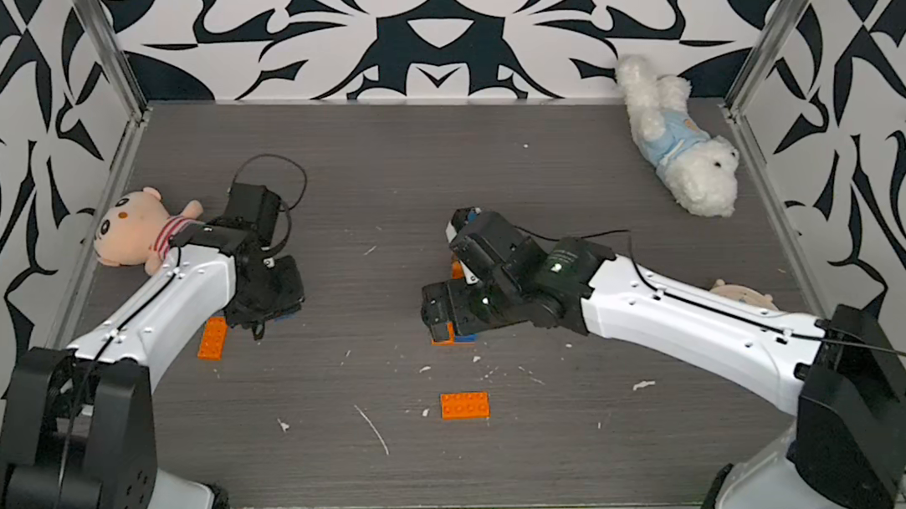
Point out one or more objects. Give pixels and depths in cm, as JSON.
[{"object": "flat orange 2x4 lego plate", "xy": [454, 404], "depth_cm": 86.0}]
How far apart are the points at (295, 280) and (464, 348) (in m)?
0.278
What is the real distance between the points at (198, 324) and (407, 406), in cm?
39.0
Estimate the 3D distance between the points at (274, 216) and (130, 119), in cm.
67.3
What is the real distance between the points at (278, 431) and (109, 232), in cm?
38.3
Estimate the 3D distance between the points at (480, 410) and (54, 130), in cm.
78.1
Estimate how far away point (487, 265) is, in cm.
65.1
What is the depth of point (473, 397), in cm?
87.3
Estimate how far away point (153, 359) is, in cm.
48.4
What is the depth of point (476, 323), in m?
0.736
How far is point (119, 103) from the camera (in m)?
1.233
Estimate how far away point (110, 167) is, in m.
1.192
